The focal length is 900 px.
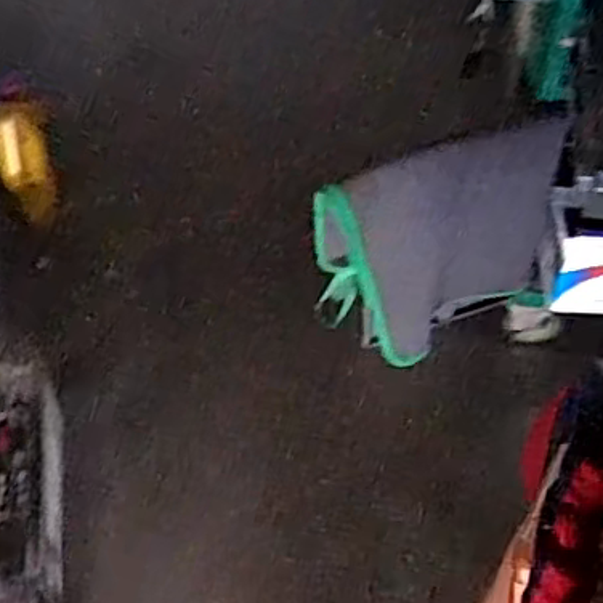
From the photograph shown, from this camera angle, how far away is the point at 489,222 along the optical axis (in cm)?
147.1

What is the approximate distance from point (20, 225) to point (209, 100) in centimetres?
50.7

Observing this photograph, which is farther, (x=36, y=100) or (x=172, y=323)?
(x=36, y=100)

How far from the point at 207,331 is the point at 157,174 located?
1.258ft

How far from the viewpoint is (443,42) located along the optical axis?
126.2cm

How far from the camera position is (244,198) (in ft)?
5.530

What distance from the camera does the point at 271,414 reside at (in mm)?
1725

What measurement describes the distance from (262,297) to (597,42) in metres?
0.735

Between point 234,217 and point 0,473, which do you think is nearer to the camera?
point 0,473

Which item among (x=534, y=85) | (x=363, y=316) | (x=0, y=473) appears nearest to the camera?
(x=534, y=85)

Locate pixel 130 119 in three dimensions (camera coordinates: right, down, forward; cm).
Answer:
(-33.2, -35.4, 174.7)

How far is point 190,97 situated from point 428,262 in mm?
522

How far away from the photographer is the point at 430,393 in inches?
70.14

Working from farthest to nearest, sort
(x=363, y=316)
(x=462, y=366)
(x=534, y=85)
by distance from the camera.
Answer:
1. (x=462, y=366)
2. (x=363, y=316)
3. (x=534, y=85)

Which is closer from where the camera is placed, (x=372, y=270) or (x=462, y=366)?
(x=372, y=270)

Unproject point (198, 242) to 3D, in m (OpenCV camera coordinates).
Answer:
(-0.187, -0.105, 1.618)

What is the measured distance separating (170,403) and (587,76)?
896 mm

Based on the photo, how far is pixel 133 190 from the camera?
1.865m

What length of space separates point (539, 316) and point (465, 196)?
17.76 inches

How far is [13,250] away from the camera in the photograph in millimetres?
1808

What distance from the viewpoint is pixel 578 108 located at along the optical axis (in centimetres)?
126.6

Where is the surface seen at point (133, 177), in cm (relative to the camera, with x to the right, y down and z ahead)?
(-34.6, -25.6, 184.9)

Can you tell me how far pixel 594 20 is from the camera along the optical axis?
3.929 feet
